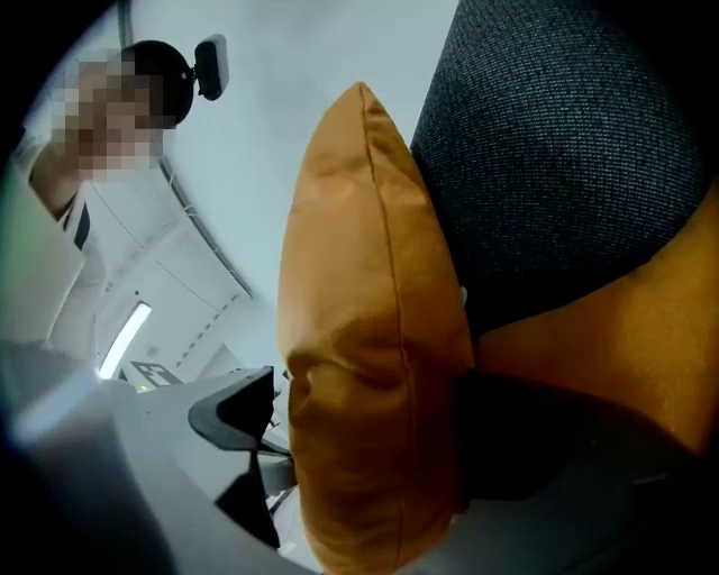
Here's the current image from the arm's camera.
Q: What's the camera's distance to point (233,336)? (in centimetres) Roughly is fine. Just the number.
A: 261
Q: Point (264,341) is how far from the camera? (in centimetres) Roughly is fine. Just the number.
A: 270
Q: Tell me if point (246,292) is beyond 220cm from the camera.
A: yep
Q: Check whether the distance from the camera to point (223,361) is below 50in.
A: nope
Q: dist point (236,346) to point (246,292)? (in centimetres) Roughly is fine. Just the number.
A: 103
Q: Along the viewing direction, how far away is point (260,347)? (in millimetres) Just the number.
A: 2635
